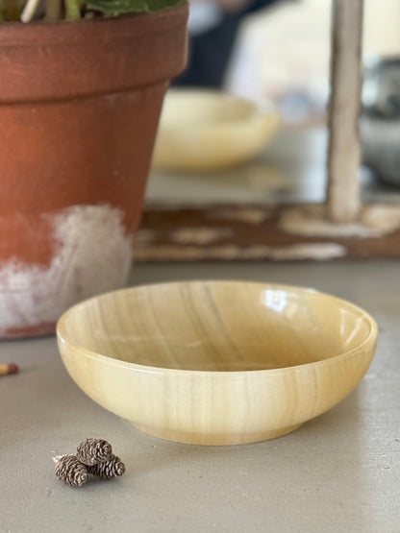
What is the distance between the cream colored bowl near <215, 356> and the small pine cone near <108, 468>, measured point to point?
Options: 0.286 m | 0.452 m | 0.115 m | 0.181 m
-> 0.115 m
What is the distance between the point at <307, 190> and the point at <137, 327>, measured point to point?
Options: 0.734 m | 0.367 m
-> 0.367 m
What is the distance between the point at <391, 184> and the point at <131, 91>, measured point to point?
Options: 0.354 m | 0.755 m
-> 0.354 m
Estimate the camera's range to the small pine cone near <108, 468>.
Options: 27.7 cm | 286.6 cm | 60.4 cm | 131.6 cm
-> 60.4 cm
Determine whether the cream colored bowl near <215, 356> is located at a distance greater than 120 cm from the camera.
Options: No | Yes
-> No
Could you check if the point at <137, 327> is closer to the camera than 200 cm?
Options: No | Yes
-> Yes
